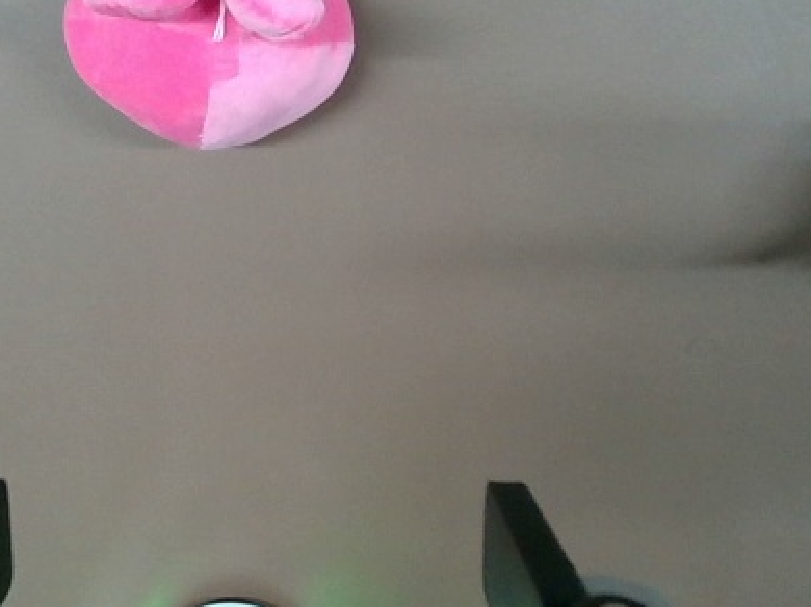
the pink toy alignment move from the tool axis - 2 in to the left / 5 in up.
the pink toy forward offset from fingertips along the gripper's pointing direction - 12 in.
